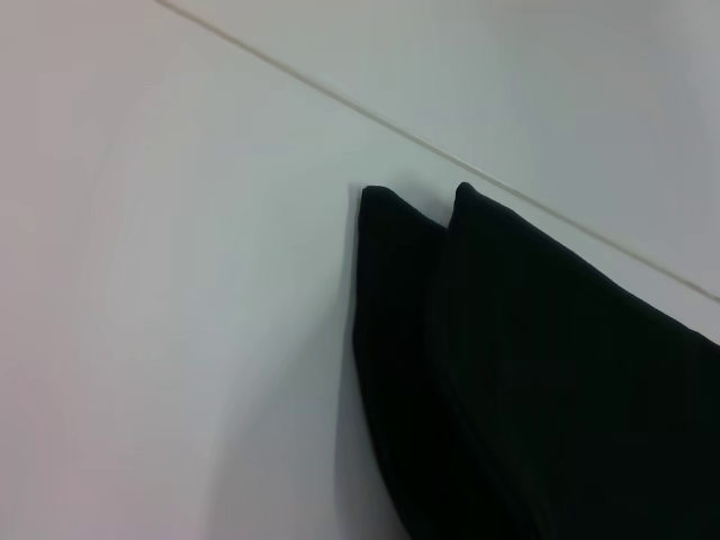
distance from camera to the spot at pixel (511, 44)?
44.3 cm.
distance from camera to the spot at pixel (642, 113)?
52.1 cm.
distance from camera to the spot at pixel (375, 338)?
24.8 cm.
